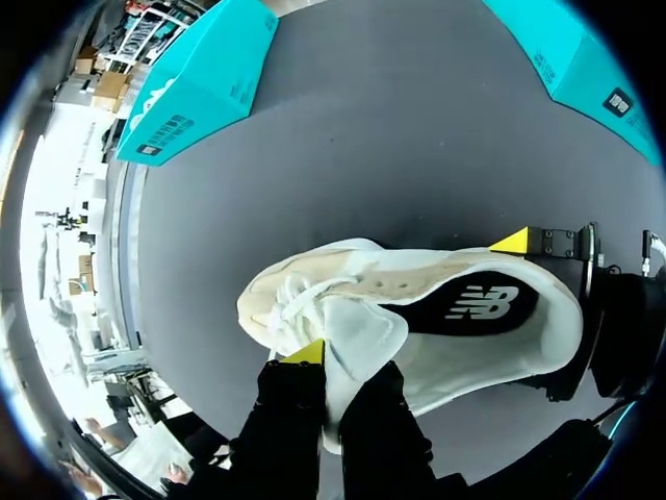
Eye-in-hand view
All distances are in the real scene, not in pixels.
The straight-line distance between the spot at pixel x=378, y=151 and the spot at pixel x=232, y=394 is 0.434 m.
Measured in 3D, the distance from the spot at pixel x=381, y=77 to the spot at pixel x=223, y=105 is 0.216 m.
distance from the spot at pixel x=264, y=255 to the spot at pixel x=435, y=209 is roughly 0.196 m
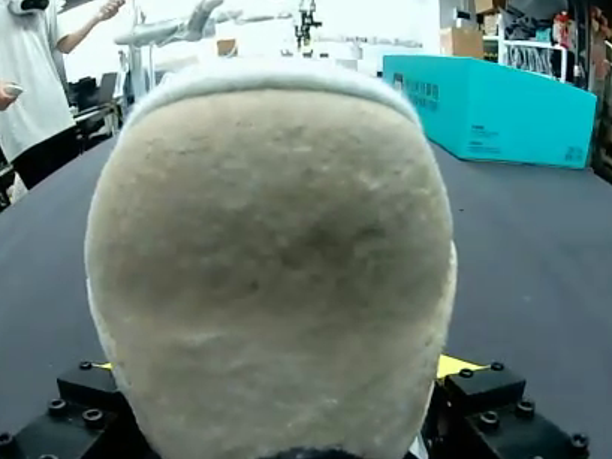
The straight-line distance between the spot at pixel x=247, y=41 and the spot at pixel x=540, y=214 is 4.215 m.
Measured in 3D, the distance from the spot at pixel x=229, y=429 to the spot at pixel x=147, y=377 is 0.017 m.
distance from the spot at pixel x=98, y=160 to the spot at pixel x=223, y=23 is roughly 2.120 m
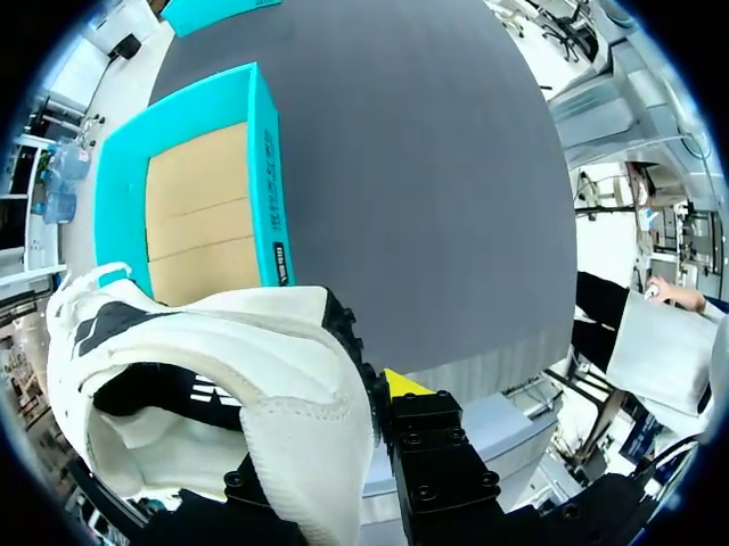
The straight-line distance between the spot at pixel x=512, y=456 and the spot at pixel x=459, y=217 is 0.784 m.
Measured in 3D, the distance from the spot at pixel x=358, y=320 to the spot at pixel x=361, y=199 is 0.189 m.
distance from the spot at pixel x=531, y=203 to the spot at pixel x=343, y=198 is roughly 0.384 m
